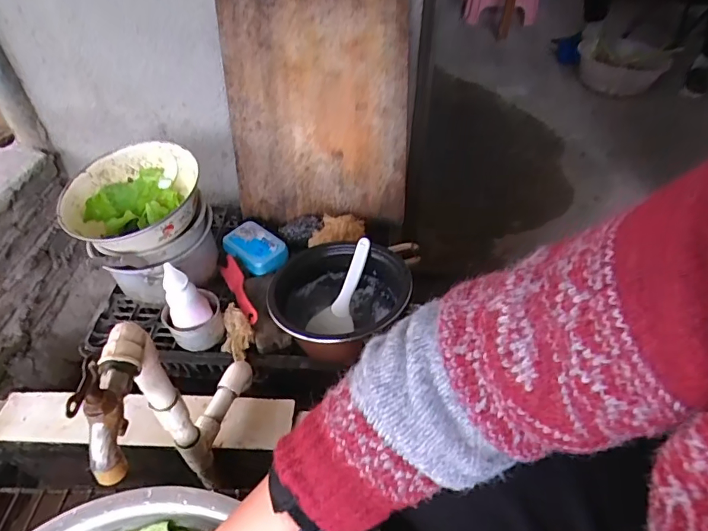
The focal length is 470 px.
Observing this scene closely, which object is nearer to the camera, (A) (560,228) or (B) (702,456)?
(B) (702,456)

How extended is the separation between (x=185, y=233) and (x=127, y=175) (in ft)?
0.514

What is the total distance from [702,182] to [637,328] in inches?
2.54

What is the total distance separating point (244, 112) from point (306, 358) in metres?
0.431

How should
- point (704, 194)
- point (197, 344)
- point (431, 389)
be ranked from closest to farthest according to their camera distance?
point (704, 194)
point (431, 389)
point (197, 344)

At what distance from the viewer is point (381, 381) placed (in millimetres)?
308

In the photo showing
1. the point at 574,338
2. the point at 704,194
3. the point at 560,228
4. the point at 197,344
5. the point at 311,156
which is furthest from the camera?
the point at 560,228

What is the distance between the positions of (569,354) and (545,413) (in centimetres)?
4.0

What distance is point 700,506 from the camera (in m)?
0.201

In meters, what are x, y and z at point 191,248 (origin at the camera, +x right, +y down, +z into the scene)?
(-0.252, -0.027, 0.734)

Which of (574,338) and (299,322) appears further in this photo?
(299,322)

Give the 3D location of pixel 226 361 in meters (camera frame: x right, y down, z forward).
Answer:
(-0.192, 0.146, 0.714)

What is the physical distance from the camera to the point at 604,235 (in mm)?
231

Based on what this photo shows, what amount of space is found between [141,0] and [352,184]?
44.6 cm

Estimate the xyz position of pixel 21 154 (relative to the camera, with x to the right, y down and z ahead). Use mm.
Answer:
(-657, -220, 931)

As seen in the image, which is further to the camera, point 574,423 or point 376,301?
point 376,301

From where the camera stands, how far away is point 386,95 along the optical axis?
818mm

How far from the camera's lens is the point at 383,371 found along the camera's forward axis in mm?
311

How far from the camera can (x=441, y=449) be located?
0.976 ft

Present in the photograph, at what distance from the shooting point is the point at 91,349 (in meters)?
0.733

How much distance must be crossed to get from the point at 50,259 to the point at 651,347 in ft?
3.568

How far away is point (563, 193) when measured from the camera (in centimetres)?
137.3

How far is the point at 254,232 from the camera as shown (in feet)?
2.761
